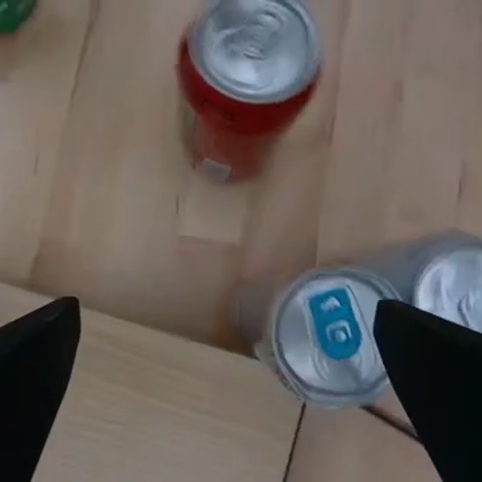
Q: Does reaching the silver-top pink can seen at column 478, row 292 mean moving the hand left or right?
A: Right, I think.
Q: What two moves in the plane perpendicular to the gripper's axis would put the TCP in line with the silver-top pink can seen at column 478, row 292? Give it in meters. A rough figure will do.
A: Move 0.10 meters right and 0.02 meters down.
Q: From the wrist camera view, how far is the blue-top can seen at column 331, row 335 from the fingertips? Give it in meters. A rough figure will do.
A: The blue-top can seen at column 331, row 335 is 0.06 meters away.
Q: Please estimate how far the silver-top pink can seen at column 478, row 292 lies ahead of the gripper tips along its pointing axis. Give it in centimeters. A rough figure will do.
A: 6 centimeters from the fingertips.
